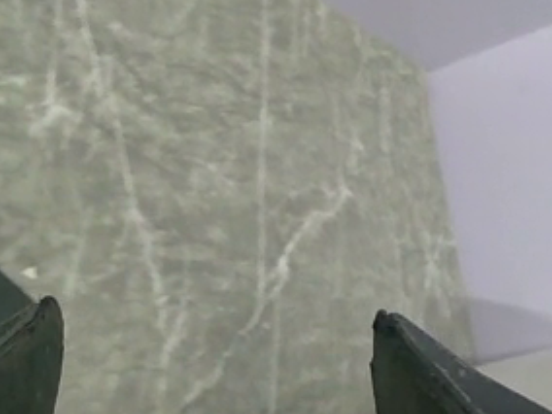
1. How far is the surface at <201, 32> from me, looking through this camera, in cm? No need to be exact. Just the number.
56
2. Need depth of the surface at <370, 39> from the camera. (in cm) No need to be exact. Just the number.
83
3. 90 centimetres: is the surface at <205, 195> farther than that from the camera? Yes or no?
No.
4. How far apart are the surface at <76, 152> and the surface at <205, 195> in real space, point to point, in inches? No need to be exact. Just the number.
4
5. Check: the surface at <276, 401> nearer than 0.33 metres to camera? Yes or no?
No.
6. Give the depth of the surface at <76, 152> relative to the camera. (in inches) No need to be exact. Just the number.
17
